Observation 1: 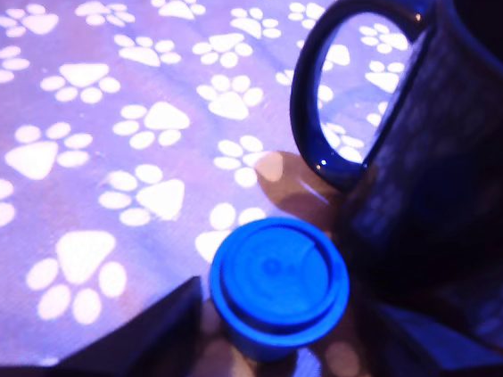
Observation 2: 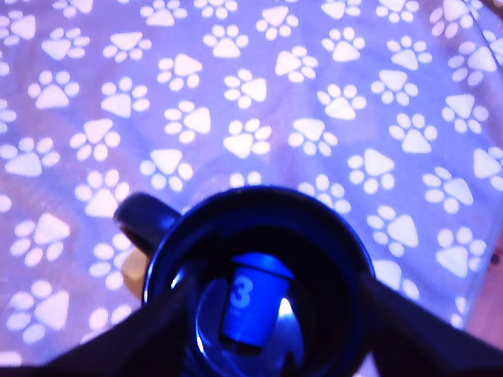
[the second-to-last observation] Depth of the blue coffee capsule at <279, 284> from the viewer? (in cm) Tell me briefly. Roughly 9.9 cm.
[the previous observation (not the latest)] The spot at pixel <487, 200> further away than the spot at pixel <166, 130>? Nope.
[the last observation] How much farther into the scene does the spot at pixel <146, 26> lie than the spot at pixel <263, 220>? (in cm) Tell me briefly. I'd say 13.5 cm.
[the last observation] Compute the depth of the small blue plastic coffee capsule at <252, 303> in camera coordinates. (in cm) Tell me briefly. Around 19.5 cm.
